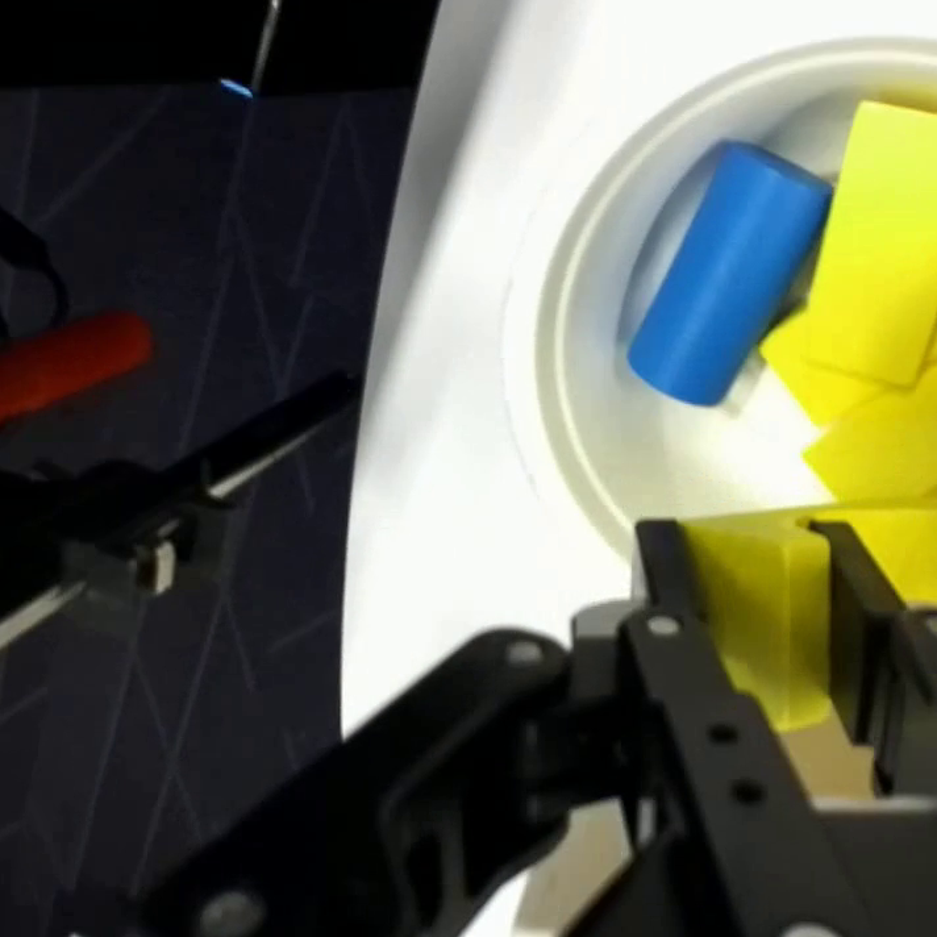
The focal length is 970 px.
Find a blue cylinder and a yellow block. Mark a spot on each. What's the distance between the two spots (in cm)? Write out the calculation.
Blue cylinder: at (753, 232), depth ≈ 22.5 cm
Yellow block: at (917, 153), depth ≈ 21.0 cm
Difference in the image plane ≈ 3.5 cm
Depth difference = 22.5 - 21.0 = 1.5 cm
Distance = √(difference in the image plane² + depth difference²) = √(3.5² + 1.5²) = 3.8 cm
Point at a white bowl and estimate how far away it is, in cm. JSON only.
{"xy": [637, 455], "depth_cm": 27.4}
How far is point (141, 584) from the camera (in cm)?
23.3
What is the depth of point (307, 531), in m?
1.212
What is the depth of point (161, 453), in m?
1.231
